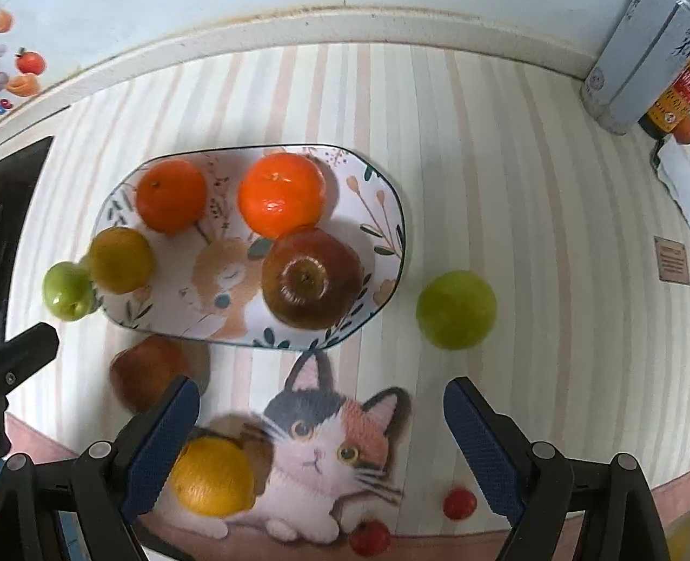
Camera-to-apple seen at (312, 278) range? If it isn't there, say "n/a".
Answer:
The depth is 19.0 cm.
